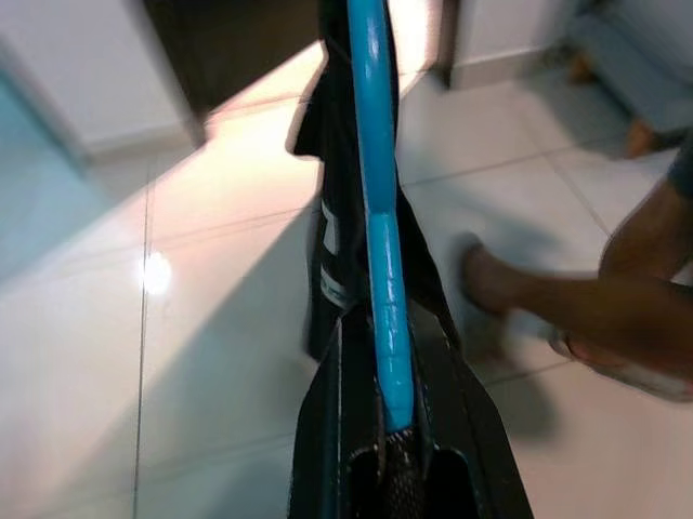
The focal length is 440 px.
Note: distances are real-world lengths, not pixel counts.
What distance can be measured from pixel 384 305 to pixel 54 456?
3.403 ft

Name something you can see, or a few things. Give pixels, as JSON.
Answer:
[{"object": "shirt", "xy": [330, 260]}, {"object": "blue hanger", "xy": [377, 228]}]

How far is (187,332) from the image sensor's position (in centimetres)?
94.7

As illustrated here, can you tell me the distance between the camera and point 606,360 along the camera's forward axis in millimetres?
786

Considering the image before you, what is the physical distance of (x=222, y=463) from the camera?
819 mm

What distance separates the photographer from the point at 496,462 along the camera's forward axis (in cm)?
6.4

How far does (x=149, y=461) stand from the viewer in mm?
831

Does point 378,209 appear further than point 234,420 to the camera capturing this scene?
No

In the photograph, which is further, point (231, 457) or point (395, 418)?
point (231, 457)

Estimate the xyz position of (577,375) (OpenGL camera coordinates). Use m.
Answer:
(0.451, -0.239, -0.848)

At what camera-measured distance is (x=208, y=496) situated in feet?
2.608

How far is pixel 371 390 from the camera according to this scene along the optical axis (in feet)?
0.238

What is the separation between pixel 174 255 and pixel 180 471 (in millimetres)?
481

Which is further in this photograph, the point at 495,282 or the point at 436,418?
the point at 495,282

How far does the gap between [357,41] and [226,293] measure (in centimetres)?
96.0

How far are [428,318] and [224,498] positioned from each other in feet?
2.802

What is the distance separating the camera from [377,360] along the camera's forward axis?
0.242ft

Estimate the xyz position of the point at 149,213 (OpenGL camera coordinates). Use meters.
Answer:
(-0.511, 0.103, -1.140)
